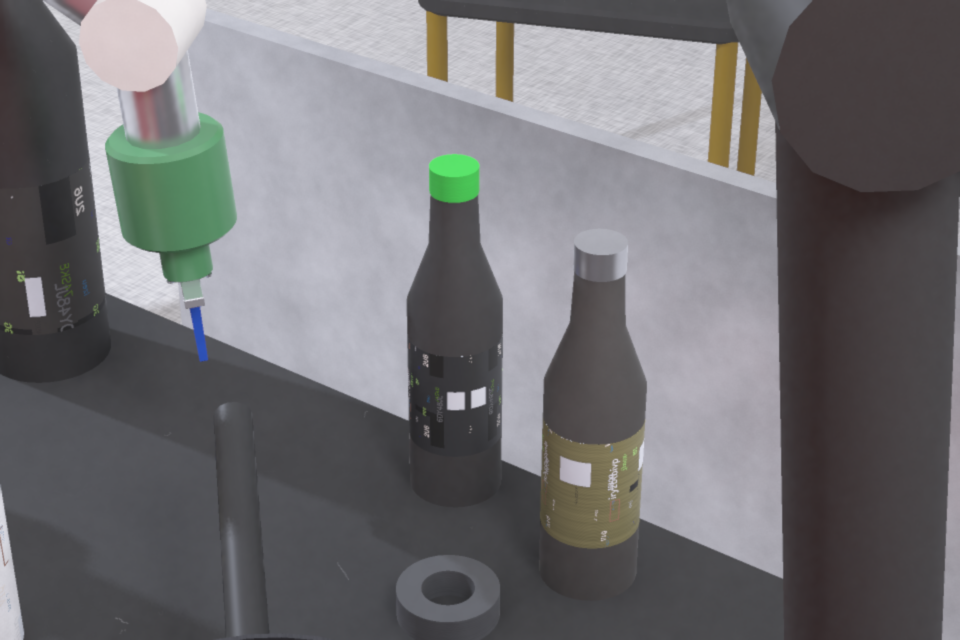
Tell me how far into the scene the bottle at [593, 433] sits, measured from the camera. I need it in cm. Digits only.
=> 109
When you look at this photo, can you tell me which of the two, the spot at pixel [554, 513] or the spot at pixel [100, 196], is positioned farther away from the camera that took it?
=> spot at pixel [100, 196]
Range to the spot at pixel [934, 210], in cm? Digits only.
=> 52
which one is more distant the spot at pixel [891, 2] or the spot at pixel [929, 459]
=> spot at pixel [929, 459]
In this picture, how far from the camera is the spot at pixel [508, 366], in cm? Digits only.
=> 151
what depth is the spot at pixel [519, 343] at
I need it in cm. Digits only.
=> 150
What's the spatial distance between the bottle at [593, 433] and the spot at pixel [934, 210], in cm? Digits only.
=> 58
